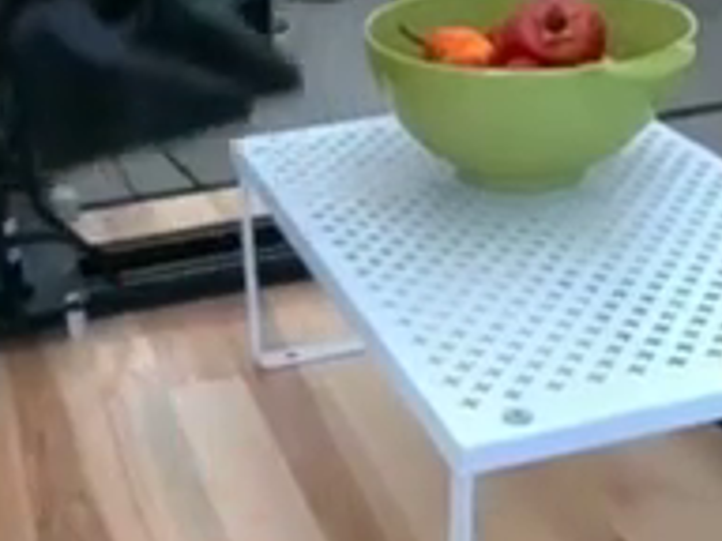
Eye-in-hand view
### Which of the spot at (641, 148) and the spot at (475, 448) is the camera farther from?
1: the spot at (641, 148)
2: the spot at (475, 448)
1

### Which of the spot at (577, 234) and the spot at (663, 452) is the camera farther from?
1: the spot at (577, 234)
2: the spot at (663, 452)
2

### Which of the spot at (569, 501) and the spot at (599, 309) is the camera farther from?
1: the spot at (569, 501)
2: the spot at (599, 309)
1

### what depth is the spot at (629, 114) at
1: 83.6cm
2: 54.4cm
3: 128.5cm
4: 35.4cm
2

### distance from the spot at (577, 234) to the spot at (569, 501)?
1: 13.7cm
2: 8.2cm
1

